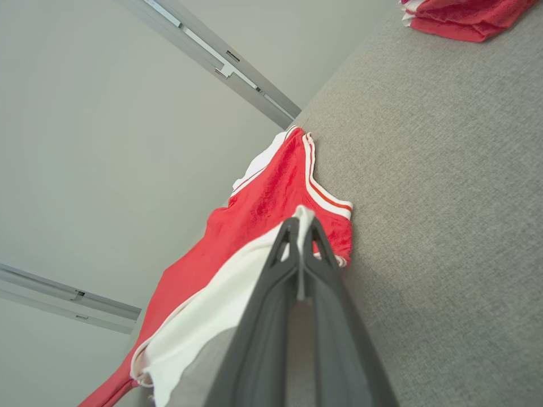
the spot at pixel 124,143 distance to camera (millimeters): 779
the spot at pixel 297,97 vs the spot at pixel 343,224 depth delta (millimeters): 521
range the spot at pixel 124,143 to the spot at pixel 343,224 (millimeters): 742
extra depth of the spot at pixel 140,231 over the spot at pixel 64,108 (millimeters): 241
